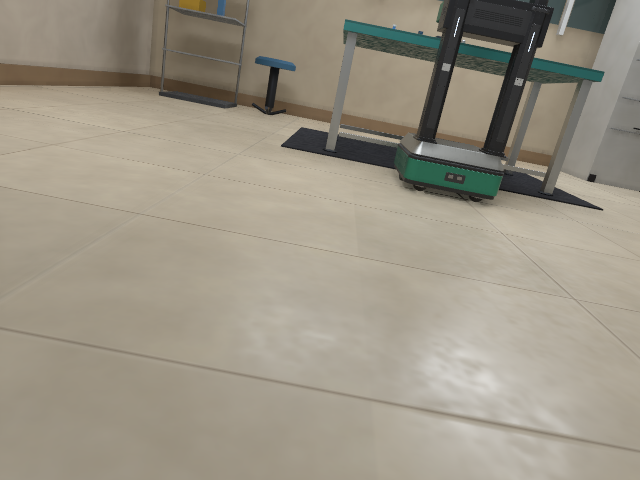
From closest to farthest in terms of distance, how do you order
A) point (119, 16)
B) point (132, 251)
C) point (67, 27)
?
point (132, 251)
point (67, 27)
point (119, 16)

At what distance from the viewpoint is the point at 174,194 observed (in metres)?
1.458

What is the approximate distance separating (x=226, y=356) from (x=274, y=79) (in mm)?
4628

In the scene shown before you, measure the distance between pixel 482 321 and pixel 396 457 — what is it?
507 millimetres

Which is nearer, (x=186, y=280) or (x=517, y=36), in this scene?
(x=186, y=280)

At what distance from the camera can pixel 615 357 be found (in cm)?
94.9

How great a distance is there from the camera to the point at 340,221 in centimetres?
152.8

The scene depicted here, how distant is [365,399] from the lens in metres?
0.662

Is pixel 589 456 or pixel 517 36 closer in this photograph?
pixel 589 456

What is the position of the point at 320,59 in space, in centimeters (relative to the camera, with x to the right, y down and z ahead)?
(0.6, -214.8, 541.6)

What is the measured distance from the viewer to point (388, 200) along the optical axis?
198.8 centimetres

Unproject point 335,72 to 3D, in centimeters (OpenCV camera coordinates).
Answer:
(18.6, -200.7, 545.3)

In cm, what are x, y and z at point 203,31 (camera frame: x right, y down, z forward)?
(-137.8, -246.7, 538.4)

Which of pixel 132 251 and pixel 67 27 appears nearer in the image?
pixel 132 251

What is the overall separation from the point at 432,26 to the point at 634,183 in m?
2.775

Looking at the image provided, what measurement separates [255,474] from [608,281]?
1388 mm

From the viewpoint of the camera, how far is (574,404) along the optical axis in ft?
2.471

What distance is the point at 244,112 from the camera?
15.576 ft

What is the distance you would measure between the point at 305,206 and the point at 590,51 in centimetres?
523.1

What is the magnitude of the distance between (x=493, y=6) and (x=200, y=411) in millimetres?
2167

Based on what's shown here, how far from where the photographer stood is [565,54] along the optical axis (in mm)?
5268

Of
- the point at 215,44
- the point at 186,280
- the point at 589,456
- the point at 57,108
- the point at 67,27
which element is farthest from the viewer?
the point at 215,44

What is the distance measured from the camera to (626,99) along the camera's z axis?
450.5cm
